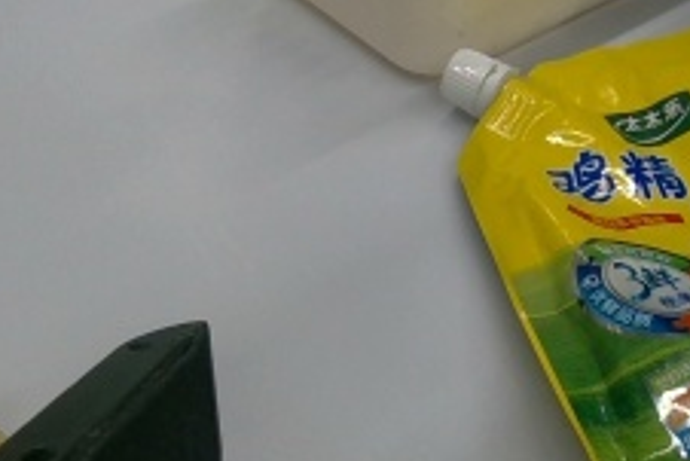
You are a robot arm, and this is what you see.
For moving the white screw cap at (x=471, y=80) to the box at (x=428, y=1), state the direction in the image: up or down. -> up
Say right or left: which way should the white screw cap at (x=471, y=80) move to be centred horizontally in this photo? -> left
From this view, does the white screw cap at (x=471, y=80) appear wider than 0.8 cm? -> yes
